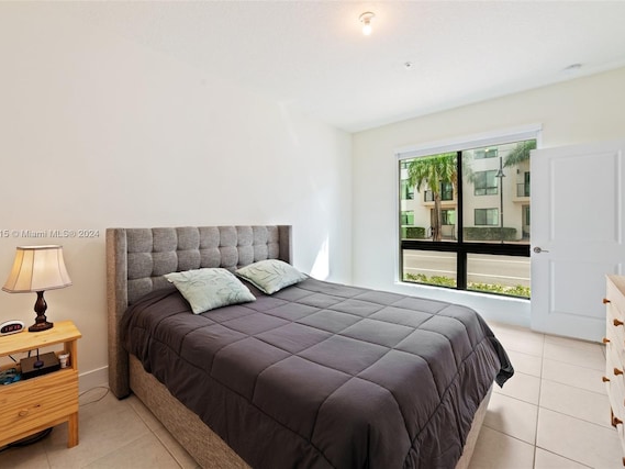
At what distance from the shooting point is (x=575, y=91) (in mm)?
3150

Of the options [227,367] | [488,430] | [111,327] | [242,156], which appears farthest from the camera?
[242,156]

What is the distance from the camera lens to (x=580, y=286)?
309cm

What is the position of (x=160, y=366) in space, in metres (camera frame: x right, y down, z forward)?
(-0.89, 0.77, 1.76)

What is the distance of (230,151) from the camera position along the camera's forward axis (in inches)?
124

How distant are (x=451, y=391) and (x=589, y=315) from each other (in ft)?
8.87

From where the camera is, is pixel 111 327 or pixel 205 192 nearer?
pixel 111 327

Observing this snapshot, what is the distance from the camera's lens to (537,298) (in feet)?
10.9

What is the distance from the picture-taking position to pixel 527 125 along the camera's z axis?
3.39 meters

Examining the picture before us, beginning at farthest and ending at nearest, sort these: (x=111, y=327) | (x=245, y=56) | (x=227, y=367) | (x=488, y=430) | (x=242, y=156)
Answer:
(x=242, y=156)
(x=245, y=56)
(x=111, y=327)
(x=488, y=430)
(x=227, y=367)

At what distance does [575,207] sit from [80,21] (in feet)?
15.2

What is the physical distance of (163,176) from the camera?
2643 mm

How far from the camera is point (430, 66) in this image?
287cm

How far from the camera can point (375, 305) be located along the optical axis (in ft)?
7.04

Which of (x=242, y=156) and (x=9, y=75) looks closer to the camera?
(x=9, y=75)

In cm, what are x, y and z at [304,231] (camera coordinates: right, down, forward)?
(-11, -4, 407)

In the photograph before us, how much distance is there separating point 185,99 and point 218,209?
41.5 inches

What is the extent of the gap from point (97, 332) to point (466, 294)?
3.99m

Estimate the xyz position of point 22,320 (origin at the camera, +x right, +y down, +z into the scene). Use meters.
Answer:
(-1.91, 0.56, 1.97)

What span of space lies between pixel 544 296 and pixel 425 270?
4.76ft

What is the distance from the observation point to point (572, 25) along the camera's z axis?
2.31m

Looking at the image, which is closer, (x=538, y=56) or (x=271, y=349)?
(x=271, y=349)

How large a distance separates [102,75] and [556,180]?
14.1 feet
